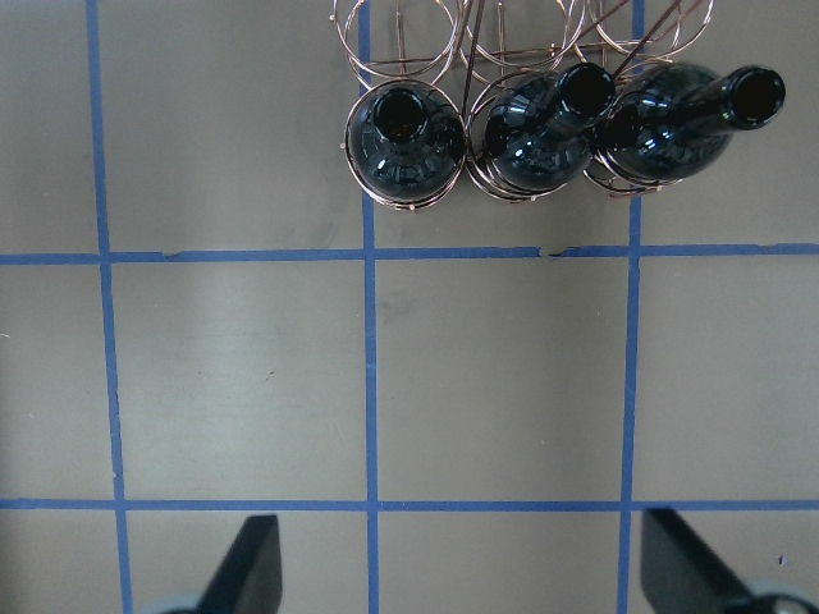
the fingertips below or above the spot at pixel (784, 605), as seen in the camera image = above
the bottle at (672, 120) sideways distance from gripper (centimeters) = right 13.9
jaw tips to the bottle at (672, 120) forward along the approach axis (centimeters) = 19.9
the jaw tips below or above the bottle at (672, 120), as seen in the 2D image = below
